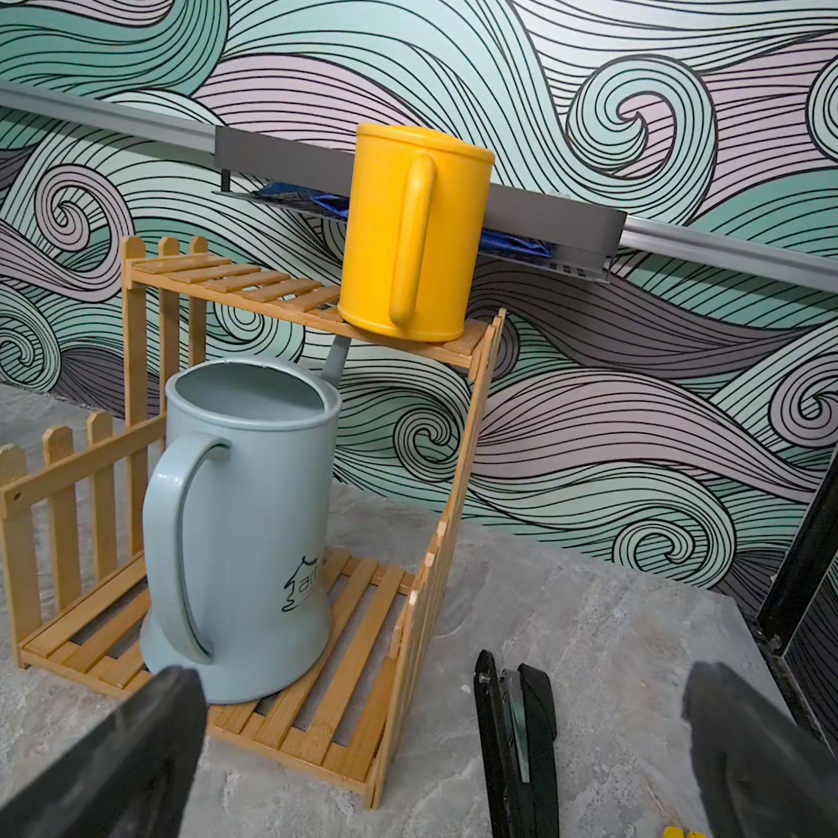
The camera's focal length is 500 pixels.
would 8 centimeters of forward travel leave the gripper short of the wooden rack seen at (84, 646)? yes
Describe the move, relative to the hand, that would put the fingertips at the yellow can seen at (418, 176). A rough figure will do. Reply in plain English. To bring the fingertips to the yellow can seen at (418, 176), the gripper must move 1 centimeter to the left, 7 centimeters up and 25 centimeters forward.
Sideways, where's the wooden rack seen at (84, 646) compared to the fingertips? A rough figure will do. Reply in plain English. To be in line with the wooden rack seen at (84, 646), the fingertips should slide 27 centimeters to the left.
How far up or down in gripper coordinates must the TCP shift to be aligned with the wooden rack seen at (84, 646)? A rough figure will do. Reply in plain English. For the arm to point straight at the wooden rack seen at (84, 646), its up/down shift in the end effector's frame is 24 centimeters down.
